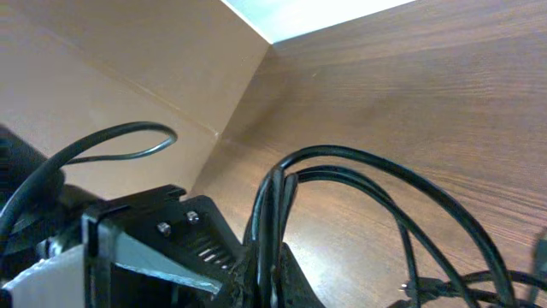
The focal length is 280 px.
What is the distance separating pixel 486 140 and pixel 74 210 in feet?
1.569

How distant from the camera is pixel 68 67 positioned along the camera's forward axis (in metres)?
0.784

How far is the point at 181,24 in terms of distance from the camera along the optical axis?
91.8cm

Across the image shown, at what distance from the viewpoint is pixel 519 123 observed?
14.23 inches

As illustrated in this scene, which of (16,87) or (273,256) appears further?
(16,87)

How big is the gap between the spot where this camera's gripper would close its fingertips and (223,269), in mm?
53

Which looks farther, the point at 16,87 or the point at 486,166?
the point at 16,87

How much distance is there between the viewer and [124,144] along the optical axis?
883mm

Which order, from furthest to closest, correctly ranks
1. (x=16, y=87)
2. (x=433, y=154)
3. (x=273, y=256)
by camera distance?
(x=16, y=87), (x=433, y=154), (x=273, y=256)

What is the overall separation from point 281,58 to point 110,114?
585 mm

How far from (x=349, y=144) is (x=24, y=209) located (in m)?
0.504

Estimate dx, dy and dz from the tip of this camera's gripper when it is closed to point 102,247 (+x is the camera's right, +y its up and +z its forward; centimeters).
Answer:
(-8.6, -1.3, 4.6)

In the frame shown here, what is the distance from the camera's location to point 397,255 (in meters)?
0.397

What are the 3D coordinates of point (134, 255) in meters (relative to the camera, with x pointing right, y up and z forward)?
(-0.067, -0.050, 0.135)

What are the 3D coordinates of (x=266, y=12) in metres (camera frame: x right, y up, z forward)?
(-0.016, 0.468, 0.916)

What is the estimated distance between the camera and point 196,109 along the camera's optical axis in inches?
38.77

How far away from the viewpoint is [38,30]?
741 mm

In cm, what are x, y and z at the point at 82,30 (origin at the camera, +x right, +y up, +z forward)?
(-54.1, 35.4, 78.9)

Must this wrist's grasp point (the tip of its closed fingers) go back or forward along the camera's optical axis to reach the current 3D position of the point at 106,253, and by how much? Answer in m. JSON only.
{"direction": "forward", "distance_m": 0.045}

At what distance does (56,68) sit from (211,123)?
47.5 centimetres

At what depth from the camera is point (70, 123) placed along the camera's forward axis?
804 mm

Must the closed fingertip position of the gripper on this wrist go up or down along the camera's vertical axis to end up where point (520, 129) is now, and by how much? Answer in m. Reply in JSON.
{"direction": "up", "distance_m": 0.066}

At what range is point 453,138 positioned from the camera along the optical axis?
0.414m

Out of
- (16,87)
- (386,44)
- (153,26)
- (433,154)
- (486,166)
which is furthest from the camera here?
(153,26)

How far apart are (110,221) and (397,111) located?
50.0 centimetres

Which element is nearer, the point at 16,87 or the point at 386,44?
the point at 386,44

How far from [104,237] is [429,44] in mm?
605
